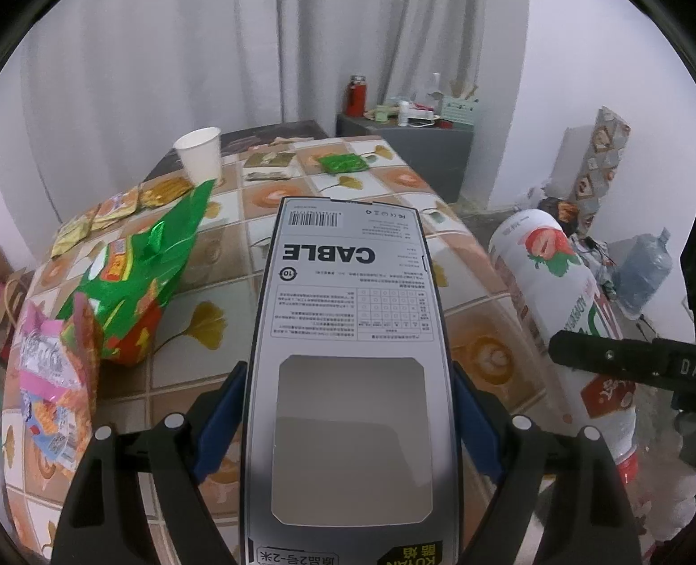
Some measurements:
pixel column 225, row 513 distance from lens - 4.1 in
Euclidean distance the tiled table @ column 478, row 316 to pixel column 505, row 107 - 48.9 in
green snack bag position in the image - column 138, row 272
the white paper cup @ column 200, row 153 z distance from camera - 12.5 in
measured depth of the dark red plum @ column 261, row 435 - not in frame
